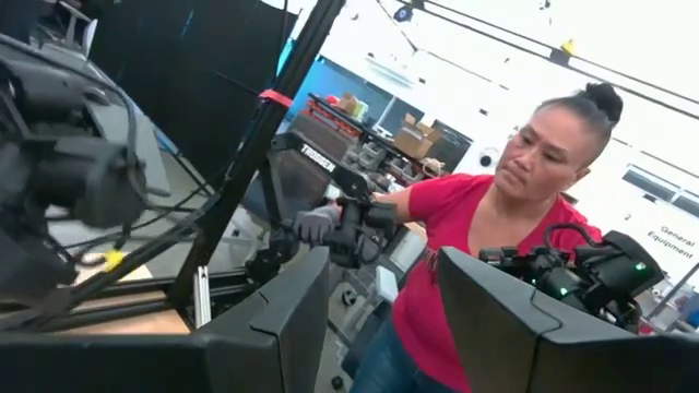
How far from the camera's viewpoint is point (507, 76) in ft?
12.11

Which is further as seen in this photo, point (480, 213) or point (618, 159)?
point (618, 159)

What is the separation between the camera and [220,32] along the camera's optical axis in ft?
11.54

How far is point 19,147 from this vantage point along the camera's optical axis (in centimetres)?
28.6

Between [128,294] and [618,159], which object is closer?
[128,294]

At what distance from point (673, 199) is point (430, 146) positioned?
237.6 cm

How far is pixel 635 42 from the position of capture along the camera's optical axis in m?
3.08

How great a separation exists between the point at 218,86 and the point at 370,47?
1929 millimetres

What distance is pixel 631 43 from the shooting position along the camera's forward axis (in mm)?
3099

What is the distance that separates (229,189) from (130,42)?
4.45 metres

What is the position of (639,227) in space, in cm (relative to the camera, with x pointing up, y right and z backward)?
(-26.8, 281.0, -342.2)

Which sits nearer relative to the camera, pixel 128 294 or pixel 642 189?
pixel 128 294

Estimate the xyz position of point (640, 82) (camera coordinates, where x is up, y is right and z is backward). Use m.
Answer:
(1.062, 2.596, -3.150)

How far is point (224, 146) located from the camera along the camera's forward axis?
3.48m

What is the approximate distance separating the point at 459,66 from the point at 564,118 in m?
3.63

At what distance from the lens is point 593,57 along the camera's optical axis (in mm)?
3277

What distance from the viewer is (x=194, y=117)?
3620 mm
